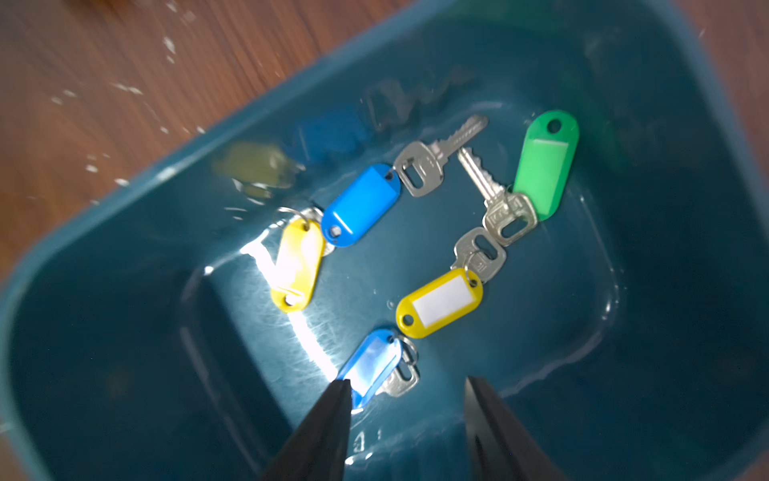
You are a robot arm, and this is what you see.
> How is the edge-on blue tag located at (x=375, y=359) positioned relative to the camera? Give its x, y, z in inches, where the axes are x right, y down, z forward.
-0.5, 2.3, 5.8
